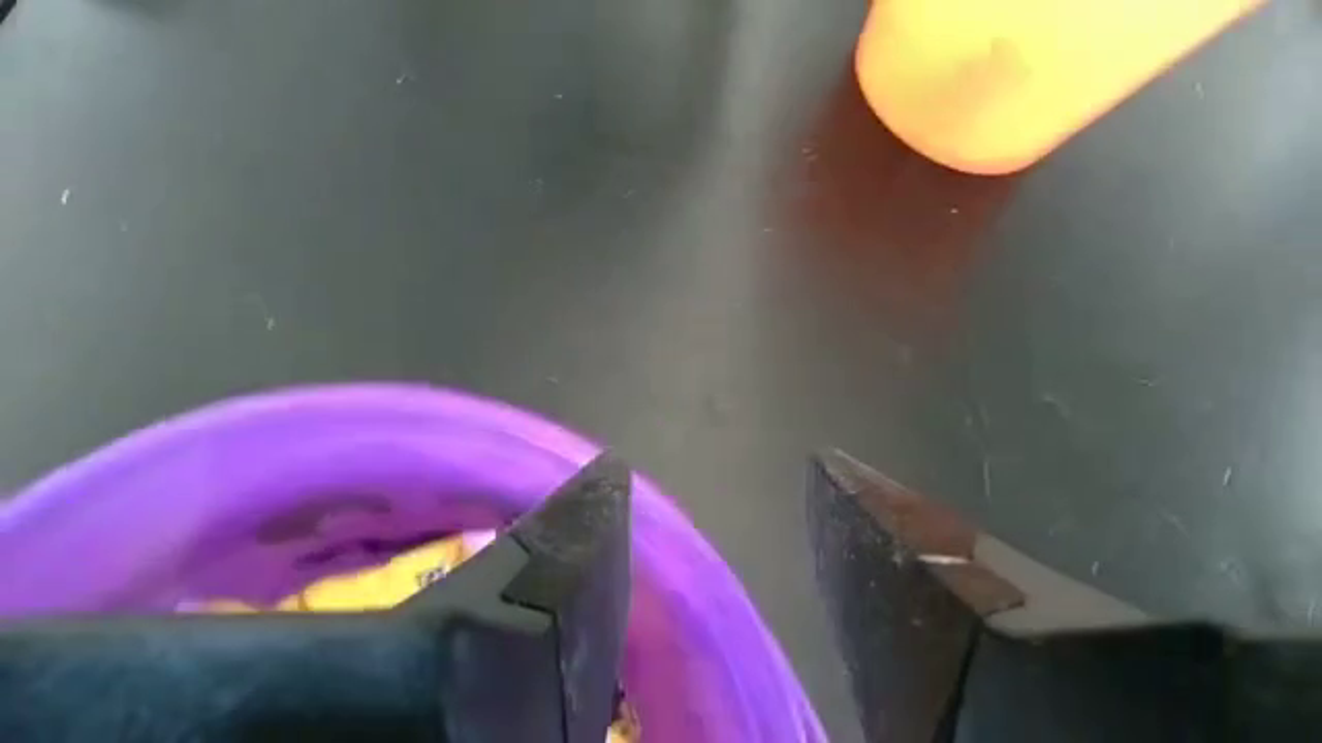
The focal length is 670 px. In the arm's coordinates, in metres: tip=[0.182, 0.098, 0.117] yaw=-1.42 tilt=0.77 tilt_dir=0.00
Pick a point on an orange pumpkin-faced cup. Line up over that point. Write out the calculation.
Orange pumpkin-faced cup: at (988, 73)
Where the gripper would land: (639, 568)
Offset right in the picture ≈ 0.134 m
Offset up in the picture ≈ 0.187 m
Picture right, in the arm's axes = (cos(yaw), sin(yaw)) = (cos(-1.42), sin(-1.42)) = (0.150, -0.989)
Picture up, in the arm's axes = (-sin(yaw), cos(yaw)) = (0.989, 0.150)
Move = offset right × picture right + offset up × picture up = 0.134 × (0.150, -0.989) + 0.187 × (0.989, 0.150) = (0.205, -0.104) m
Goal = tip + move = (0.182, 0.098) + (0.205, -0.104) = (0.387, -0.006) m
Distance to move = √(0.205² + (-0.104)²) = 0.230 m
Lined up before the move (within 0.02 m)? 0.230 ≥ 0.02, so no
